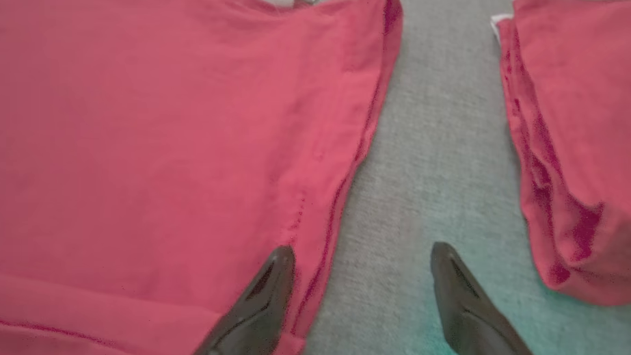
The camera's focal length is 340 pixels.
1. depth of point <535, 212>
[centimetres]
approx. 11.2 centimetres
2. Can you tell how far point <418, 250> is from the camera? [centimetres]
approx. 11.0 centimetres
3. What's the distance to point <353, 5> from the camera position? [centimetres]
approx. 17.4 centimetres
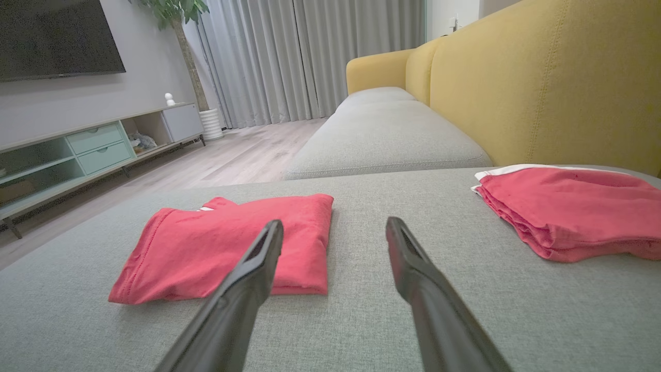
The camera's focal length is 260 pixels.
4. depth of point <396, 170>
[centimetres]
approx. 64.1 centimetres
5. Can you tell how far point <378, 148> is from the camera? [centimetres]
approx. 69.0 centimetres
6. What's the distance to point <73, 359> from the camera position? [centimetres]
approx. 21.5 centimetres
